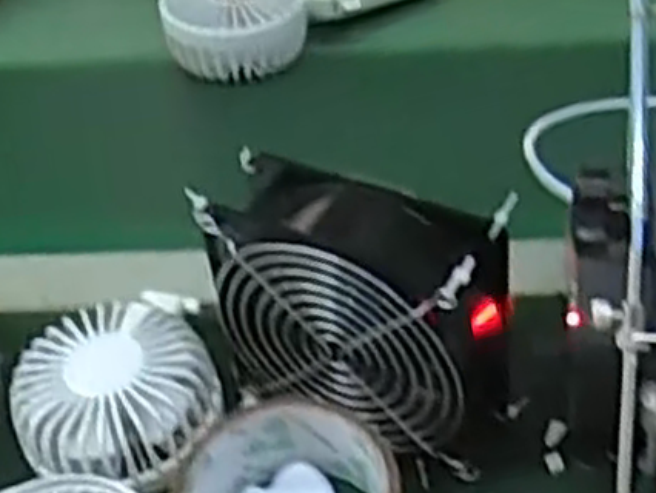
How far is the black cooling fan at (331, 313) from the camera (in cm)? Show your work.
Endpoints: (186, 196), (514, 198)
Real size ≈ 13.7 cm
Apparent size = √((514 − 186)² + (198 − 196)²) = 328 px
Focal length ≈ 1150 px
Depth = focal length × real size ÷ apparent size = 1150 × 13.7 ÷ 328 = 48.0 cm
